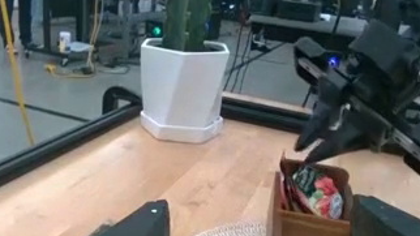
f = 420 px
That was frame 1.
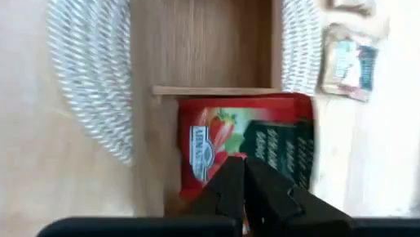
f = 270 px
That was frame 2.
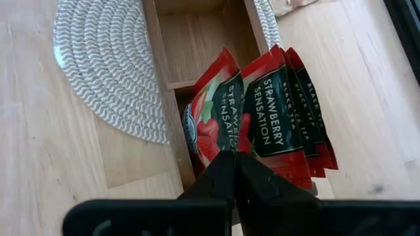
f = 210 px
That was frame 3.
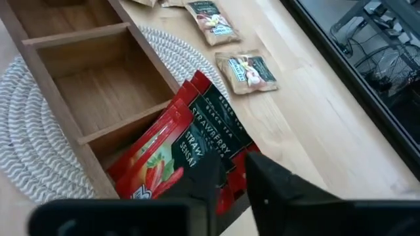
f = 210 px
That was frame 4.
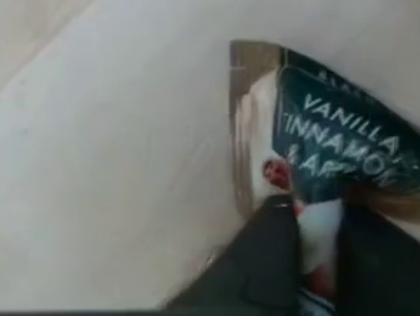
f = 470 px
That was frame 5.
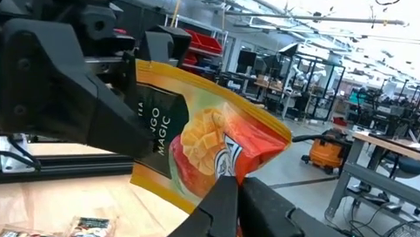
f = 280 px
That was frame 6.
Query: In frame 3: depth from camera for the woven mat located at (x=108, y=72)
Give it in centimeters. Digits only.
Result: 17.6
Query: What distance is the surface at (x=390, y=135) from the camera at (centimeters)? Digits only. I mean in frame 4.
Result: 30.9
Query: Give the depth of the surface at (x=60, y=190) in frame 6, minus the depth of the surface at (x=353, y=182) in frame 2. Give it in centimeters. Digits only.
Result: 22.2
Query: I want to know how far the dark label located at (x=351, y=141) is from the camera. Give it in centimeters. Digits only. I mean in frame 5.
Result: 8.3
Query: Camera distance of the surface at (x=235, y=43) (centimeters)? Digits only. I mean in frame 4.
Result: 29.5
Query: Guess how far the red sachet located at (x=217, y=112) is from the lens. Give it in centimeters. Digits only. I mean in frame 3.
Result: 11.3
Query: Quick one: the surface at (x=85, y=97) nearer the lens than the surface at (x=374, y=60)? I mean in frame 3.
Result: yes
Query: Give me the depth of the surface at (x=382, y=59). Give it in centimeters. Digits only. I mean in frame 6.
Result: 507.3
